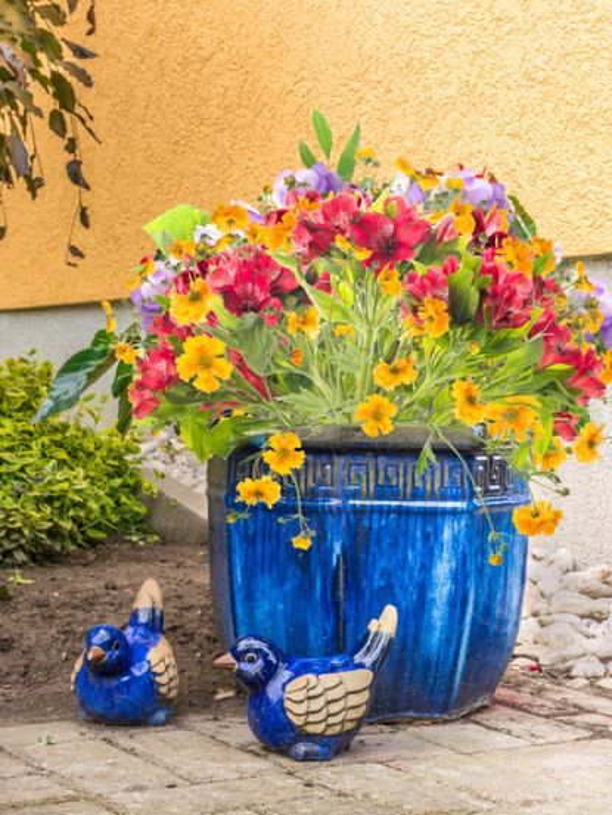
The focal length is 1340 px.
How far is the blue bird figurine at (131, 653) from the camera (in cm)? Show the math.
Endpoints: (148, 578), (148, 724)
Physical size ≈ 30.5 cm
Size in the image = 724 - 578 = 146 px
Distance from the camera = focal length * physical size / size in the image = 1340 * 30.5 / 146 = 279.9 cm
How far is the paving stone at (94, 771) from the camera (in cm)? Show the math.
Endpoints: (29, 753), (176, 787)
Physical size ≈ 27.6 cm
Size in the image = sqrt((176 - 29)^2 + (787 - 753)^2) = 151 px
Distance from the camera = focal length * physical size / size in the image = 1340 * 27.6 / 151 = 244.9 cm
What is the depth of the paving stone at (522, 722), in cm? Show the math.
Endpoints: (477, 713), (577, 740)
Physical size ≈ 21.9 cm
Size in the image = sqrt((577 - 477)^2 + (740 - 713)^2) = 104 px
Distance from the camera = focal length * physical size / size in the image = 1340 * 21.9 / 104 = 282.2 cm
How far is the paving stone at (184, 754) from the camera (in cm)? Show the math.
Endpoints: (115, 734), (272, 768)
Physical size ≈ 30.7 cm
Size in the image = sqrt((272 - 115)^2 + (768 - 734)^2) = 161 px
Distance from the camera = focal length * physical size / size in the image = 1340 * 30.7 / 161 = 255.5 cm
